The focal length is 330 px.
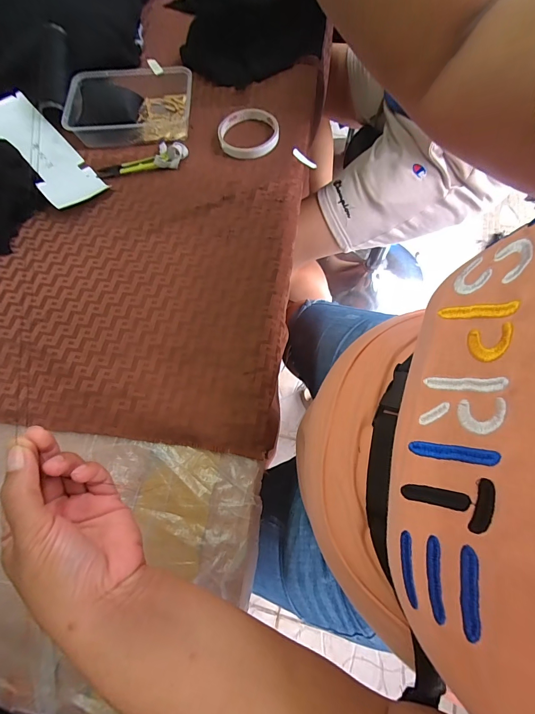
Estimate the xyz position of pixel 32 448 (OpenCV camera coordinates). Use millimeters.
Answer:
(-142, 55, 198)

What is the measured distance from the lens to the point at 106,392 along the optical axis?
34.6 cm

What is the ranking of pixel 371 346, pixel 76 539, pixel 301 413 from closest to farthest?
pixel 76 539 → pixel 371 346 → pixel 301 413

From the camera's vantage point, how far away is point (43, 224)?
0.433 metres

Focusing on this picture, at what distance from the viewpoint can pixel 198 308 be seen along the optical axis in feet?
1.240

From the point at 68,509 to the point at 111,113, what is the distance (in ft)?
1.626

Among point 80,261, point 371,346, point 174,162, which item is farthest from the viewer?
point 174,162

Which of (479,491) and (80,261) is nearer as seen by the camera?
(479,491)

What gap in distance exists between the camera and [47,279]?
0.402 m

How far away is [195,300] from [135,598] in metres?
0.282

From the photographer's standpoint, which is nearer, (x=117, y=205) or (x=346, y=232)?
(x=117, y=205)

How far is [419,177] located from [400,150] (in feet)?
0.211

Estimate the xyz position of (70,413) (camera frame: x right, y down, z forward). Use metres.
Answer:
(-0.202, 0.058, 0.339)

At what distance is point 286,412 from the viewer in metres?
1.003

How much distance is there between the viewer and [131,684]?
167 millimetres

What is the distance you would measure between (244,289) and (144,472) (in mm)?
221

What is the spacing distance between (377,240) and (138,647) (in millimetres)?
664

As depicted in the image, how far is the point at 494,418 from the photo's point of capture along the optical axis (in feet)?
0.526

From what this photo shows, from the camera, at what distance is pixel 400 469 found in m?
0.185

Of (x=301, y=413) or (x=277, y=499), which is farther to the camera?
(x=301, y=413)

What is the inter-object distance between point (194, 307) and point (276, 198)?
0.593 ft

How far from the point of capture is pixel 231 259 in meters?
0.400

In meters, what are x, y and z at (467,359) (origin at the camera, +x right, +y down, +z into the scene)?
(0.110, 0.001, 0.181)
